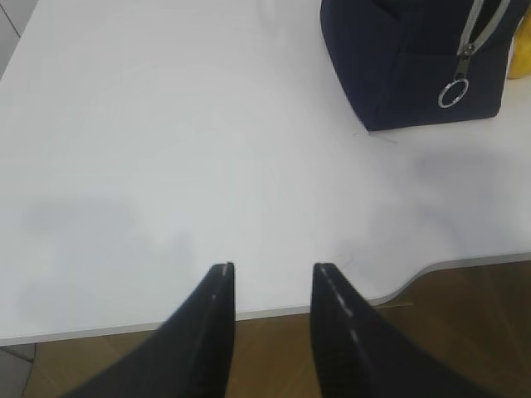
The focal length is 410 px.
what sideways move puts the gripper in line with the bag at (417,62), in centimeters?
right by 10.3

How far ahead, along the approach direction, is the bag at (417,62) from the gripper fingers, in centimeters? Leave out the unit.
20.2

